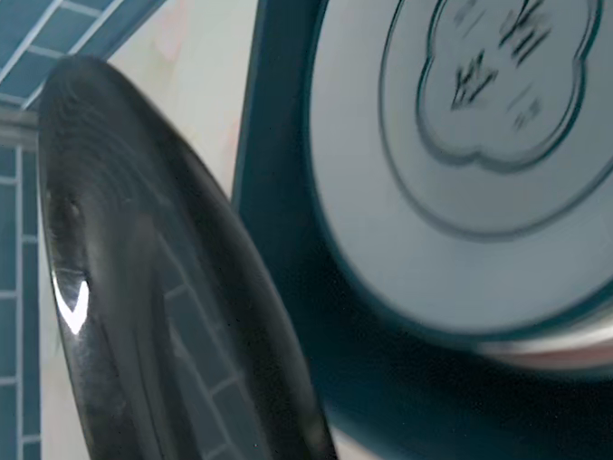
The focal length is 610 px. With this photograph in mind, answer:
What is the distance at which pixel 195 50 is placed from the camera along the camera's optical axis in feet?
1.51

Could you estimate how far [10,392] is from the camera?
718 mm

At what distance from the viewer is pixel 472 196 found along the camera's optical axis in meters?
0.21

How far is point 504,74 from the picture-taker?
201 mm

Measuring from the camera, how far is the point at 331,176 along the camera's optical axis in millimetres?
257

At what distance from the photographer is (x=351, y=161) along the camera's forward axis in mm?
250

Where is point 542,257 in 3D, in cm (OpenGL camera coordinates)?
(7.3, -0.8, -18.2)

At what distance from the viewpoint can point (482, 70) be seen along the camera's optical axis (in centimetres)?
20.8

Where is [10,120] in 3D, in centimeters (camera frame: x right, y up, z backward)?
(-34.4, 11.8, -75.7)

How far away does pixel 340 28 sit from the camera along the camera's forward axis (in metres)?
0.26

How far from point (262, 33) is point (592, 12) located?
0.451 ft

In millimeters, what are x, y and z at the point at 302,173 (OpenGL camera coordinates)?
(0, 23, -280)

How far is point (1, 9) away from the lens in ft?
1.86
